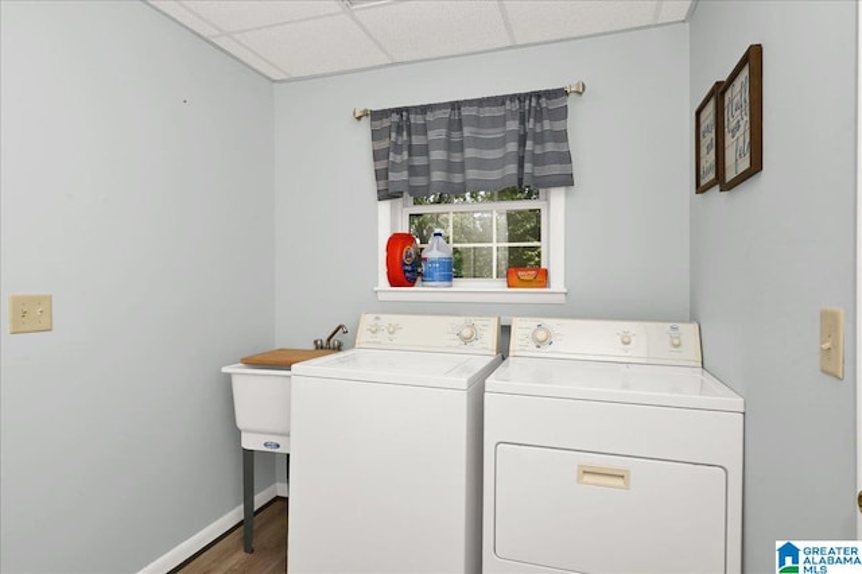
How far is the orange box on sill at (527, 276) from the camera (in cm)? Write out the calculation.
Endpoints: (506, 278), (548, 278)
Actual size ≈ 20.7 cm
Size in pixels = 548 - 506 = 42 px
Focal length ≈ 480 px
Distance from the camera = focal length · actual size / size in pixels = 480 · 20.7 / 42 = 236.6 cm
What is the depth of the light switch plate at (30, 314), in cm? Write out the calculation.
Endpoints: (9, 314), (52, 314)
Actual size ≈ 14.1 cm
Size in pixels = 52 - 9 = 43 px
Distance from the camera = focal length · actual size / size in pixels = 480 · 14.1 / 43 = 157.4 cm
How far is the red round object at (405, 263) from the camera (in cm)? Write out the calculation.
Endpoints: (402, 232), (402, 287)
Actual size ≈ 28.8 cm
Size in pixels = 287 - 232 = 55 px
Distance from the camera = focal length · actual size / size in pixels = 480 · 28.8 / 55 = 251.3 cm
